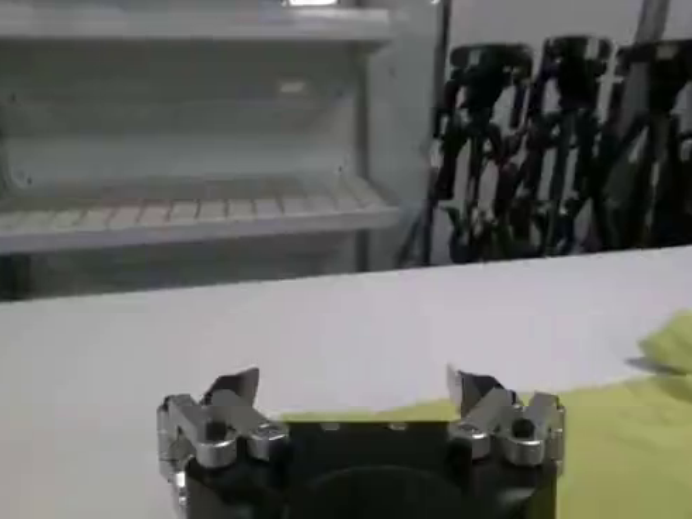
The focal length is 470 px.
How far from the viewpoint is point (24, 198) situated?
39.73 inches

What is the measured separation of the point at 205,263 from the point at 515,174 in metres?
0.806

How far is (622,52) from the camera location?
1.318 m

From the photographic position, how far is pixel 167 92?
111.9 centimetres

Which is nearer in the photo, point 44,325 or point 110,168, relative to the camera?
point 44,325

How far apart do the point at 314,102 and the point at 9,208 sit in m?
0.748

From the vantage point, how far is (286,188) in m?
1.127

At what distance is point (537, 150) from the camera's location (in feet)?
3.709

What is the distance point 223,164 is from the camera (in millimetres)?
1210

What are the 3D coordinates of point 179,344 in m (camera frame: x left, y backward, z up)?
(0.138, -0.380, -0.071)

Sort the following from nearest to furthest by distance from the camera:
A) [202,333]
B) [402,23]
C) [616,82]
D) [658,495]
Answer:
[658,495]
[202,333]
[402,23]
[616,82]

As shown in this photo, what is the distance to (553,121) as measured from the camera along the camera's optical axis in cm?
121.9

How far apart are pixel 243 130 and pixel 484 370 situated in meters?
1.008

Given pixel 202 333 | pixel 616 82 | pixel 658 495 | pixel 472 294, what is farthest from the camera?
pixel 616 82

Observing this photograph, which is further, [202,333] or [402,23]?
[402,23]

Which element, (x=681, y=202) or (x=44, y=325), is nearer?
(x=44, y=325)

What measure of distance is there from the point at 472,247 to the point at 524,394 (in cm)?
84.3

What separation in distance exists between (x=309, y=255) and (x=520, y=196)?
1.906 feet

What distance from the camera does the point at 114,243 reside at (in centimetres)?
84.3

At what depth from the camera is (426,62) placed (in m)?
0.823

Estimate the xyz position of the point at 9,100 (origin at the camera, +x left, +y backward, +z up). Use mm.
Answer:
(777, -1037, 366)

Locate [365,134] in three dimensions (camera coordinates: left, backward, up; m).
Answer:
(-0.048, -1.173, 0.312)

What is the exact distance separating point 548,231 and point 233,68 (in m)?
0.891
